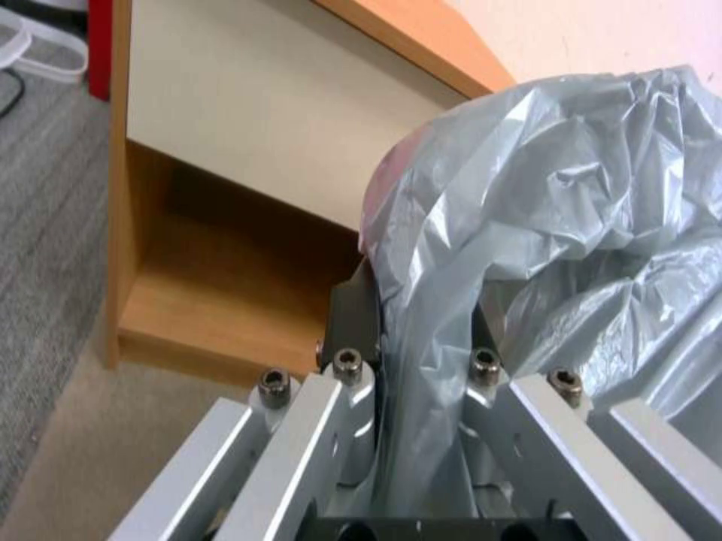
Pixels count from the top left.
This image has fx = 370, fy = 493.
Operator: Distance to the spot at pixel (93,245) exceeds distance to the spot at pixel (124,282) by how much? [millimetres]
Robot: 129 mm.
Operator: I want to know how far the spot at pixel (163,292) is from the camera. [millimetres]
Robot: 496 mm.
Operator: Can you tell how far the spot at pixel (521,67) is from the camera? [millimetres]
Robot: 690 mm.
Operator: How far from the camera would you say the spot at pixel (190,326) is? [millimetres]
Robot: 487 mm.
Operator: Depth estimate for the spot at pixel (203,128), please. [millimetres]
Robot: 330 mm.
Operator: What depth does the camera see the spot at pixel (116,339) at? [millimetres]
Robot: 452 mm.
